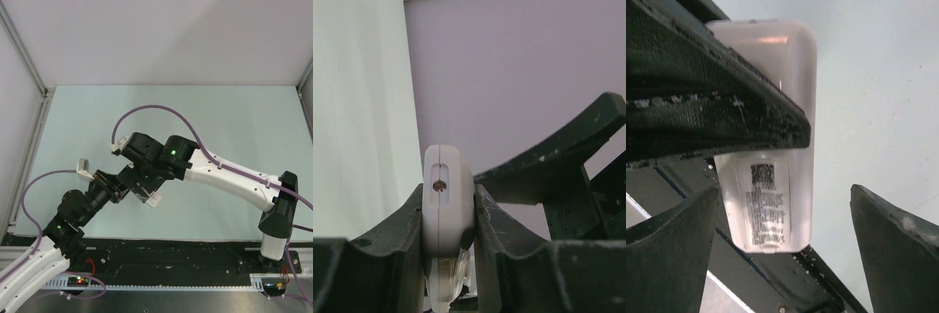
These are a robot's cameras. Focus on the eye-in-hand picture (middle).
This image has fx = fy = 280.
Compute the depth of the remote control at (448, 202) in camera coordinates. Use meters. roughly 0.104 meters
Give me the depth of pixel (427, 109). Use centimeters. roughly 88.2 centimeters
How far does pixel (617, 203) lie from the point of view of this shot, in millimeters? roughly 178 millimeters
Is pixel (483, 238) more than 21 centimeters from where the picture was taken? nope
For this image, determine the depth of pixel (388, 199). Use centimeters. roughly 56.3 centimeters
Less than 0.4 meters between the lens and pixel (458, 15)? nope
